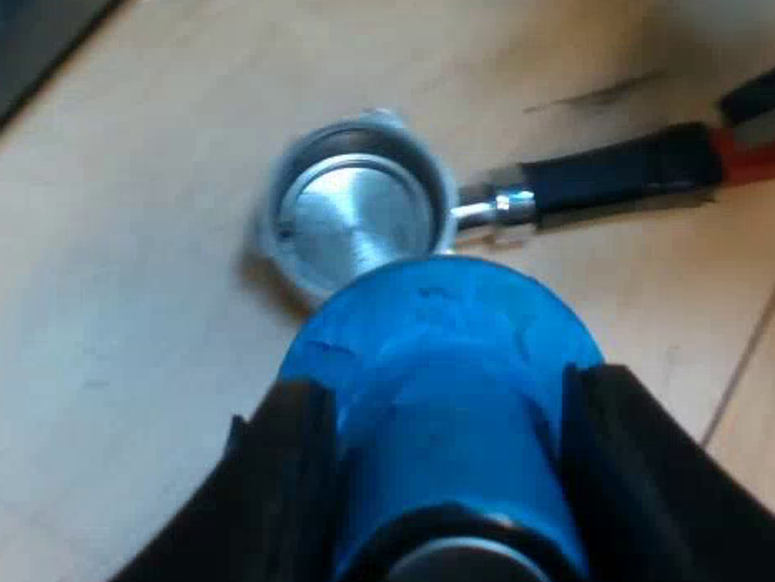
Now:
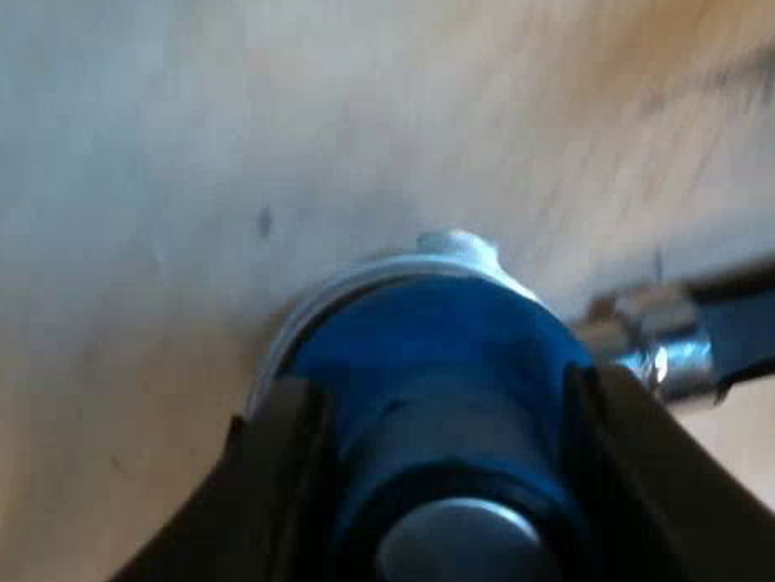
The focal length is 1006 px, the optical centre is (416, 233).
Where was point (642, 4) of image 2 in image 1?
[525, 45]
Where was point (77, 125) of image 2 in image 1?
[189, 68]
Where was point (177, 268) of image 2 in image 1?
[234, 149]
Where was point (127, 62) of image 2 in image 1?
[221, 40]
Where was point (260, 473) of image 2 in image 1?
on the gripper
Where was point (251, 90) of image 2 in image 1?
[289, 63]
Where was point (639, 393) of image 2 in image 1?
on the gripper
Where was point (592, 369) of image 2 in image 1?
on the gripper
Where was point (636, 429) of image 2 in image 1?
on the gripper
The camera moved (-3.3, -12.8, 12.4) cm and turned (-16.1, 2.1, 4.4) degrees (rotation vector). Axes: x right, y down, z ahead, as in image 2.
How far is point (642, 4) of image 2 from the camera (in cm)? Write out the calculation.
In image 1: (525, 45)
Lens distortion: small
With the camera's turn undone = (525, 45) rotated by (16.1, -2.1, -4.4) degrees = (469, -279)
Shift in y = -279 - 4 = -283 px
Pixels from centre = -279 - 233 = -512 px
Depth = (focal length · move down - pixels from centre · move ahead) / shift = (1006 · (-12.8) - (-512) · 12.4) / (-283) = (-12876.8 - (-6348.8)) / (-283) = -6528 / (-283) = 23.1 cm
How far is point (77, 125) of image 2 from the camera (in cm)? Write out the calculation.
In image 1: (189, 68)
Lens distortion: small
With the camera's turn undone = (189, 68) rotated by (16.1, -2.1, -4.4) degrees = (102, -226)
Shift in y = -226 - 125 = -351 px
Pixels from centre = -226 - 233 = -459 px
Depth = (focal length · move down - pixels from centre · move ahead) / shift = (1006 · (-12.8) - (-459) · 12.4) / (-351) = (-12876.8 - (-5691.6)) / (-351) = -7185.2 / (-351) = 20.5 cm
